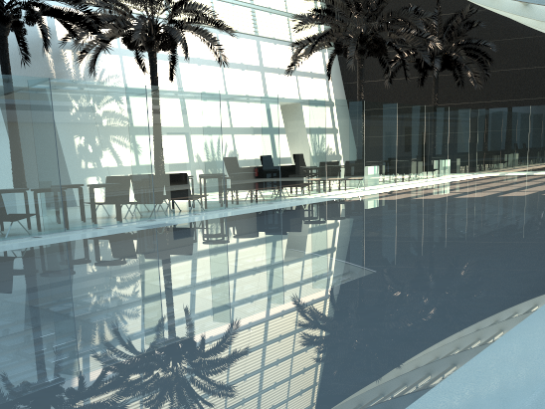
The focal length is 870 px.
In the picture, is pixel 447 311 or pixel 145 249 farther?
pixel 145 249

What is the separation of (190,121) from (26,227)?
5666mm

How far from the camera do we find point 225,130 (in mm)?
21361

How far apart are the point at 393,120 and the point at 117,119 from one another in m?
14.9

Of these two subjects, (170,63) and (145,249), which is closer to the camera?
(145,249)

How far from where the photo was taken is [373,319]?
684 centimetres

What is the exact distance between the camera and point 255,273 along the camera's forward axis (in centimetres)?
990

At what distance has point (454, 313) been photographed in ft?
22.9

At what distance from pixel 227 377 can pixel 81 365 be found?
1087 mm

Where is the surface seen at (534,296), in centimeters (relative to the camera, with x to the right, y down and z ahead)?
(229, 79, 768)

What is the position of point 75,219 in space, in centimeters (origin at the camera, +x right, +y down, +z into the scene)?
(-369, 27, 1658)

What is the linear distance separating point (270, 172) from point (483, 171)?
1882 centimetres

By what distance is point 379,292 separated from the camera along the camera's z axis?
8220 mm

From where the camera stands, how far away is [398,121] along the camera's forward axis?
31255 millimetres

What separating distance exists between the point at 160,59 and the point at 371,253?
2095 cm

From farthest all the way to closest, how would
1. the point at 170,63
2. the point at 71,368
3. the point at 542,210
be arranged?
the point at 170,63
the point at 542,210
the point at 71,368

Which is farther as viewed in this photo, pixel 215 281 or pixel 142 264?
pixel 142 264

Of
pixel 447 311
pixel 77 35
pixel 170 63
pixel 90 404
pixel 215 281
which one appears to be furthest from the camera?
pixel 170 63

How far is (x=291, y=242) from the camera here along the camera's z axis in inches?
521

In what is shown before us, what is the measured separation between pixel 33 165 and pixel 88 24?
6.82 m

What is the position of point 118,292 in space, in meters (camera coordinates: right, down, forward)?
(-1.56, 0.86, 8.85)

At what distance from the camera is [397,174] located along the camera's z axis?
31.3 m

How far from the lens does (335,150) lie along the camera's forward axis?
87.9ft
